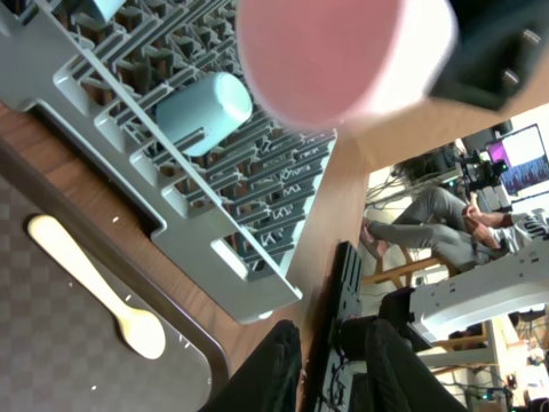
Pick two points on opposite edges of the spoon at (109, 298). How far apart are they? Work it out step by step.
Physical size ≈ 15.9 cm
Opposite edges: (31, 219), (162, 351)
Size in pixels = √((162 - 31)² + (351 - 219)²) = 186 px
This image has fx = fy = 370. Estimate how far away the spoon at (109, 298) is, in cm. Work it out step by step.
Distance = focal length · physical size / size in pixels = 370 · 15.9 / 186 = 31.6 cm
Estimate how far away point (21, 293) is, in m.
0.27
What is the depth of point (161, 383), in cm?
34.2
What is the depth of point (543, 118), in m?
3.28
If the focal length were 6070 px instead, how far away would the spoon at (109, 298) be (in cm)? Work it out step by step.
Distance = focal length · physical size / size in pixels = 6070 · 15.9 / 186 = 518.9 cm
